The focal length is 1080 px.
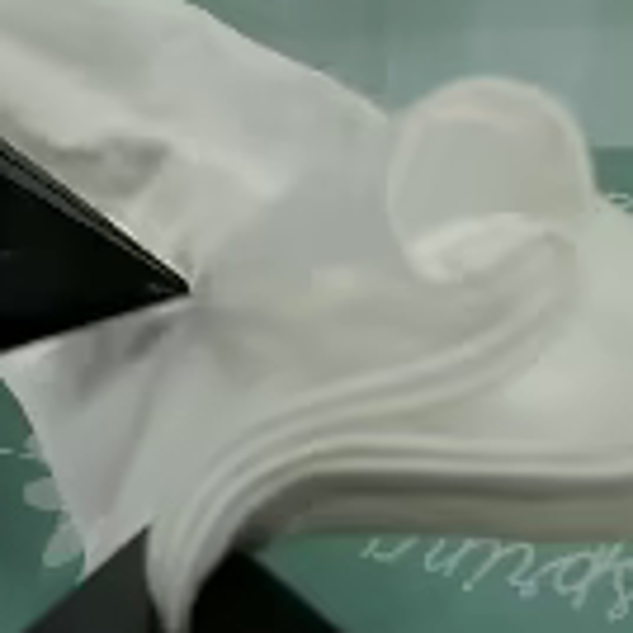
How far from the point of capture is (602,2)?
0.369 meters

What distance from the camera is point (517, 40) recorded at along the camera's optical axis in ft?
1.237

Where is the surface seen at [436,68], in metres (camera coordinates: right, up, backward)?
(0.041, 0.086, -0.386)

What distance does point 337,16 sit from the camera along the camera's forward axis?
39.7 cm

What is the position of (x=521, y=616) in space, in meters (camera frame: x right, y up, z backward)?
(0.067, -0.099, -0.367)

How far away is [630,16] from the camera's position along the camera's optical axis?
36.5 centimetres

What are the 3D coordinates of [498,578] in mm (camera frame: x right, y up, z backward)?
(60, -88, -371)

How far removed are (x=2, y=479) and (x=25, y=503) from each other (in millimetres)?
15

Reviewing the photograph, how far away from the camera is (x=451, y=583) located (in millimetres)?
376

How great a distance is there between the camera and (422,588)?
379 mm

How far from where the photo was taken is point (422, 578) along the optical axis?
37.9cm

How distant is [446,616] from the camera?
37.5 cm

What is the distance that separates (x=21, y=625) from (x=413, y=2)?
0.286 m

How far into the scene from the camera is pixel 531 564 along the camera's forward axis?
36.9cm
